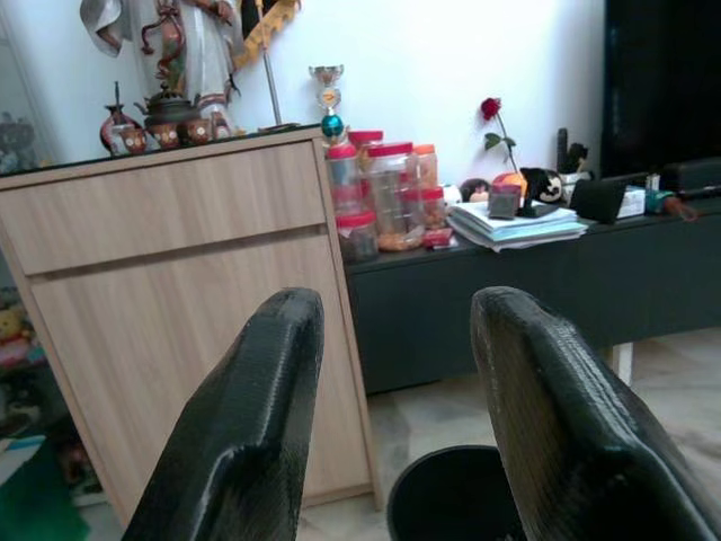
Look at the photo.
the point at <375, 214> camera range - 1.124 m
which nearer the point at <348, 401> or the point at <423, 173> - the point at <348, 401>
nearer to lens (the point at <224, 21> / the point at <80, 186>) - the point at <80, 186>
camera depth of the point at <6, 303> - 1.150 m
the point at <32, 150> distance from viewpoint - 1.184 m
